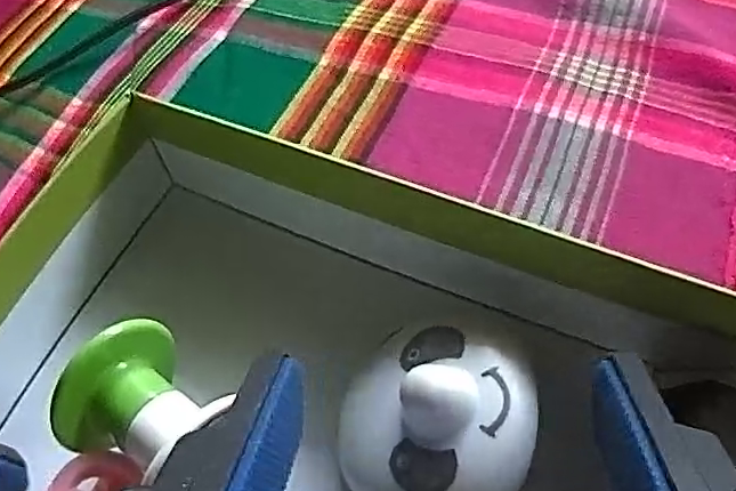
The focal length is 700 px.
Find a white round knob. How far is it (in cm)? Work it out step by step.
Pixel: (436, 396)
Opposite edges: (401, 405), (479, 405)
Apparent span = 479 - 401 = 78 px
Actual span ≈ 1.4 cm
Distance from the camera = focal length × actual span / apparent span = 700 × 1.4 / 78 = 12.6 cm
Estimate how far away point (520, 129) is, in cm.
18.7
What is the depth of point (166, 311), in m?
0.158
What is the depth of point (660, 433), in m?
0.091
